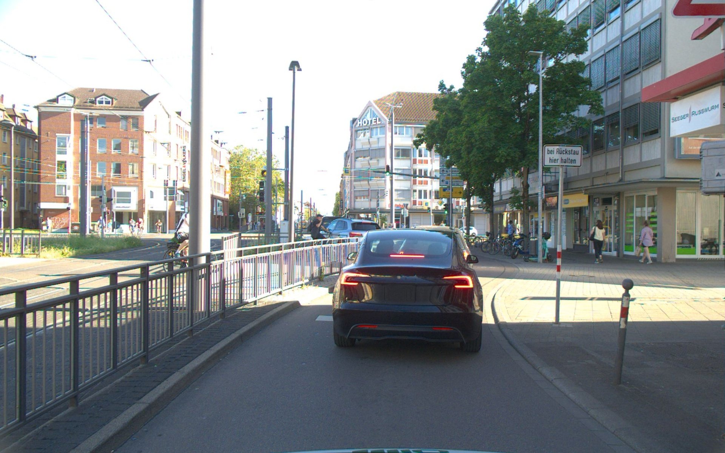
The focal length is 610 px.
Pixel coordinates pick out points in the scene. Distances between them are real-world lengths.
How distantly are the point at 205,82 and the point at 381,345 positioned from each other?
16.5 ft

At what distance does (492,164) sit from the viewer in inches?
1257

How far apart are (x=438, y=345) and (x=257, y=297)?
397 centimetres

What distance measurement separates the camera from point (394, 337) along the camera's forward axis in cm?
682

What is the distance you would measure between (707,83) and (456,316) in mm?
4849

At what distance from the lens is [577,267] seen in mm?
22210

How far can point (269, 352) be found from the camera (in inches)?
285

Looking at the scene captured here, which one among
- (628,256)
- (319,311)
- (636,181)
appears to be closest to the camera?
(319,311)

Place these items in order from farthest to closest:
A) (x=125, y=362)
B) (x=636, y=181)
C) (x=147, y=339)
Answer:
1. (x=636, y=181)
2. (x=147, y=339)
3. (x=125, y=362)

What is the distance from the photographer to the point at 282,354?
723 cm

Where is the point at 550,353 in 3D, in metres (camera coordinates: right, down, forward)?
(2.17, 1.48, 7.28)

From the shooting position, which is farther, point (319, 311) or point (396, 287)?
point (319, 311)

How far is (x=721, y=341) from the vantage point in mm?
7845

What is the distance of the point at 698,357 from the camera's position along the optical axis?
272 inches

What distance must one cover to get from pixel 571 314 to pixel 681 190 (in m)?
18.3

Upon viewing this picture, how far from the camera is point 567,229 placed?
119 feet

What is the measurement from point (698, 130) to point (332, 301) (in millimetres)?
6779

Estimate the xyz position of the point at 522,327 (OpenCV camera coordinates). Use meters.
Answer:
(2.31, 1.49, 9.15)

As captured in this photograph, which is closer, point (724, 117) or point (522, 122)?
point (724, 117)

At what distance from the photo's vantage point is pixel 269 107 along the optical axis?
26.0m

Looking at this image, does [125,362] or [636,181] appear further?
[636,181]

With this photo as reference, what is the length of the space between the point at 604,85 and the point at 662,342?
1032 inches

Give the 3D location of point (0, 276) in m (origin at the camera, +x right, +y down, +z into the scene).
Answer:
(-9.34, 1.30, 15.47)
